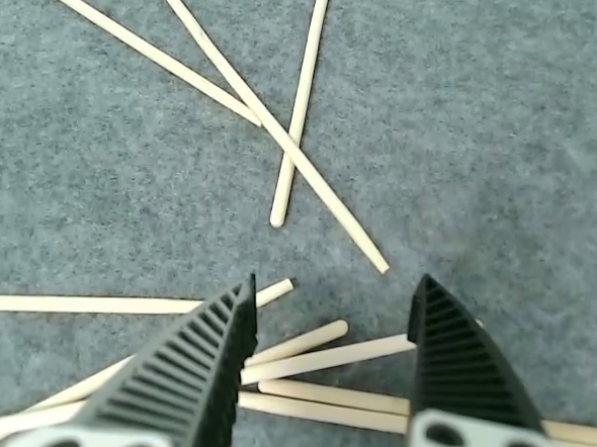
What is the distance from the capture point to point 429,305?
10.9 cm

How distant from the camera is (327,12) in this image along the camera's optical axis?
220 millimetres

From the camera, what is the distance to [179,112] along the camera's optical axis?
19.8cm

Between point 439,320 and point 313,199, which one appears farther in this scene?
point 313,199

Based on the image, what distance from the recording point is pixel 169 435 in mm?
76

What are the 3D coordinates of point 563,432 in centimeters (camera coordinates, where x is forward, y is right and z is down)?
(15.4, 9.0, 7.1)

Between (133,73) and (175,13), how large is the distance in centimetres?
3.8

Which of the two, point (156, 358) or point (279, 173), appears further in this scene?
point (279, 173)

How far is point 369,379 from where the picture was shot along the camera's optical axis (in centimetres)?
16.1

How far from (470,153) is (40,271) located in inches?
6.99

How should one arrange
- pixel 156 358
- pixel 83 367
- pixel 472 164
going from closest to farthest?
pixel 156 358, pixel 83 367, pixel 472 164

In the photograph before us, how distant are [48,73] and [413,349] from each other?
0.631ft

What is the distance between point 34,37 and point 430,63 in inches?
7.14

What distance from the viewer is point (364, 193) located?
0.19 meters

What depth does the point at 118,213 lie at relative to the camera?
0.593ft

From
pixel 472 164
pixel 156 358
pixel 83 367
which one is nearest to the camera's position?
pixel 156 358

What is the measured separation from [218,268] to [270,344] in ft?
0.11

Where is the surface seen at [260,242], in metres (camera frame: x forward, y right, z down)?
(0.178, -0.015, 0.007)

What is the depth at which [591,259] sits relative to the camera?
0.18 m

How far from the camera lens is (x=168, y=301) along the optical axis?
6.57 inches

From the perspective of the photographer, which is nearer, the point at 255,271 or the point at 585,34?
the point at 255,271

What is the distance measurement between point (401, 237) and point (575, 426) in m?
0.09

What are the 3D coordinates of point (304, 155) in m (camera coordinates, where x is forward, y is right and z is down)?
(0.188, 0.002, -0.028)
